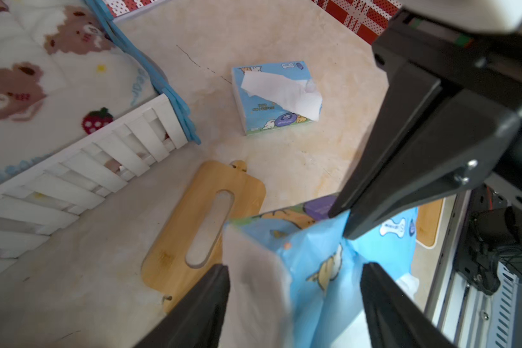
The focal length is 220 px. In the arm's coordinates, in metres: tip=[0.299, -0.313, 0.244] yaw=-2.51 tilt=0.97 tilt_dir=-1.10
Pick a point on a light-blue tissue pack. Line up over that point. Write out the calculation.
Light-blue tissue pack: at (323, 259)
Where the gripper would land: (293, 276)
Offset right in the image ≈ 0.012 m
Offset up in the image ≈ 0.006 m
Image right, in the arm's axes = (cos(yaw), sin(yaw)) = (cos(-2.51), sin(-2.51)) = (-0.807, -0.590)
Image up, in the arm's axes = (-sin(yaw), cos(yaw)) = (0.590, -0.807)
Move = offset right * image right + offset up * image up = 0.012 * (-0.807, -0.590) + 0.006 * (0.590, -0.807) = (-0.006, -0.012) m
Target = tip + move = (0.299, -0.313) + (-0.006, -0.012) = (0.293, -0.325) m
Length of the move = sqrt((-0.006)^2 + (-0.012)^2) = 0.013 m
Already lined up (within 0.02 m)? 0.013 < 0.02, so yes
